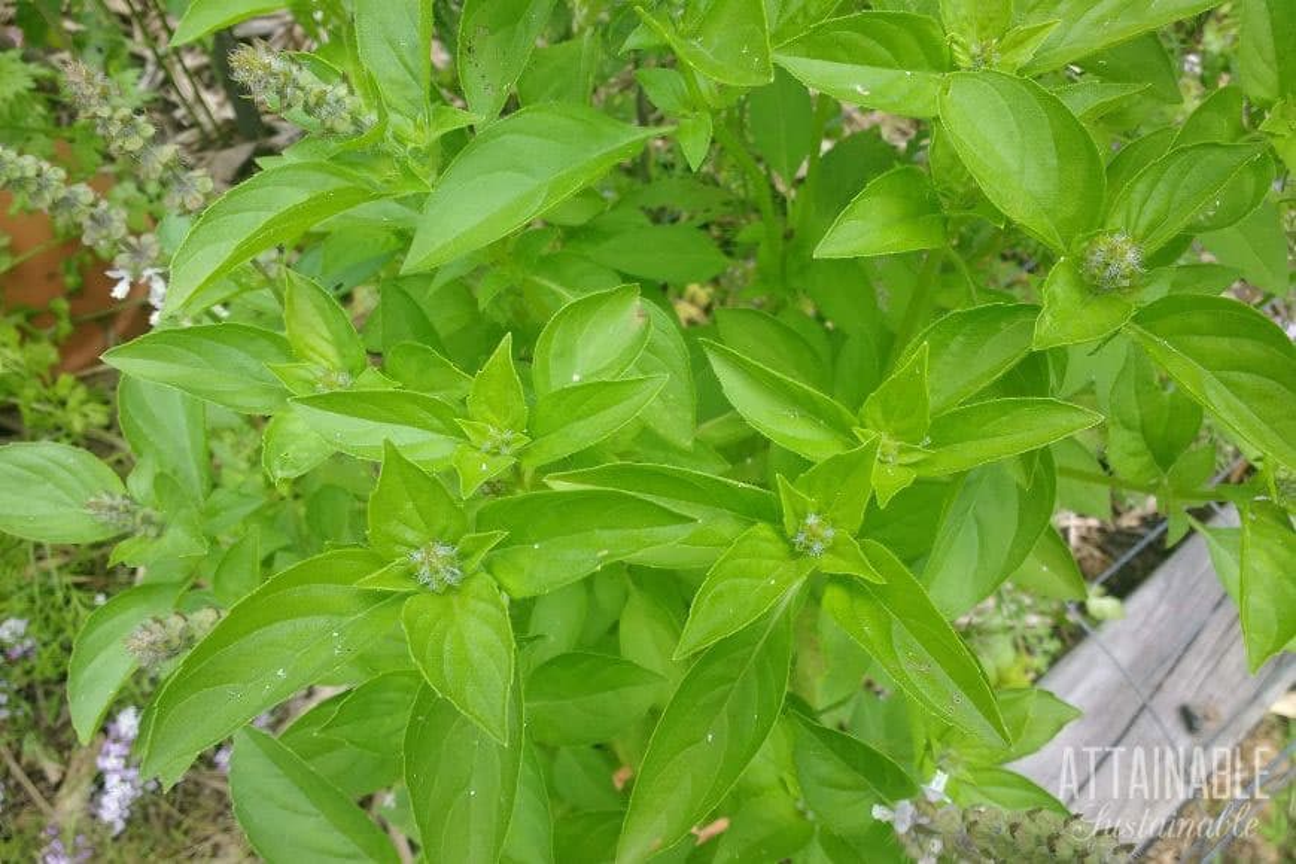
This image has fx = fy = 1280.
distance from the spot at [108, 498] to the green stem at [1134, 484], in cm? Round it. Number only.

37

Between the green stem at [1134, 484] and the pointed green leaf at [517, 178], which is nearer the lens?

pointed green leaf

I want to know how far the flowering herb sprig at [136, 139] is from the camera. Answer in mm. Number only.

408

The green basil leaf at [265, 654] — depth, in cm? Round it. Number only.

34

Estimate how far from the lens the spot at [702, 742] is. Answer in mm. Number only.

379

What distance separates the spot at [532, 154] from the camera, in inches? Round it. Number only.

16

